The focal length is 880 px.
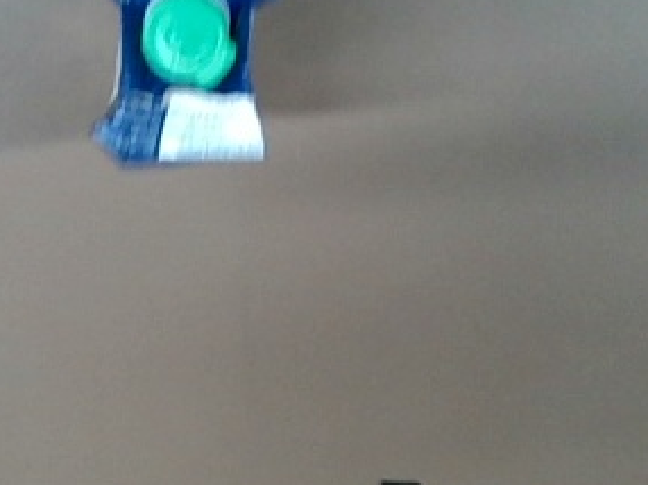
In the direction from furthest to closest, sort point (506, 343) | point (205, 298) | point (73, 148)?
point (506, 343) → point (205, 298) → point (73, 148)

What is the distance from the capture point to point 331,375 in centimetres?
57.1

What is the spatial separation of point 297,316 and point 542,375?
0.162m

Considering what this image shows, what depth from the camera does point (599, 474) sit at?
62.1 cm

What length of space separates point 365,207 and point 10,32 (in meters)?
0.233

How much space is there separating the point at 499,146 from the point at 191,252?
0.194m

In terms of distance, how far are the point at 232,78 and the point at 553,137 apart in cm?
28.4

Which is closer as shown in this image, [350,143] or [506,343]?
[350,143]

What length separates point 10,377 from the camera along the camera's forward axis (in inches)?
21.21

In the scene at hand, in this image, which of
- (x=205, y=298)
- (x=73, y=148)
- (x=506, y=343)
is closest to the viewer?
(x=73, y=148)

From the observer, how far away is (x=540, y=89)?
0.534 metres

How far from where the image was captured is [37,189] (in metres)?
0.504

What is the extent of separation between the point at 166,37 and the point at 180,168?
217 mm

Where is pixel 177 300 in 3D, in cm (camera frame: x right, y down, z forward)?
(-9.1, 3.6, 54.0)

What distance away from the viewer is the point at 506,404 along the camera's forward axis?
595 mm

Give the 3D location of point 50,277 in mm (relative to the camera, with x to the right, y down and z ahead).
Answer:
(-167, 22, 523)

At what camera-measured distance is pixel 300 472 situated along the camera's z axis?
0.589 meters

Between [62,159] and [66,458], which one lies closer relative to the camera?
[62,159]

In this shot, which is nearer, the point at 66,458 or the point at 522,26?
the point at 522,26

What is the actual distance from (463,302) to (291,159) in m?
0.142

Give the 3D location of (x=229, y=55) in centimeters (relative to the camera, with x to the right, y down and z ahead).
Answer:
(-3.4, -6.6, 30.8)

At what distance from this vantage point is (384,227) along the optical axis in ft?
1.790

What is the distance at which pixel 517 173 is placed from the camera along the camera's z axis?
1.796 ft
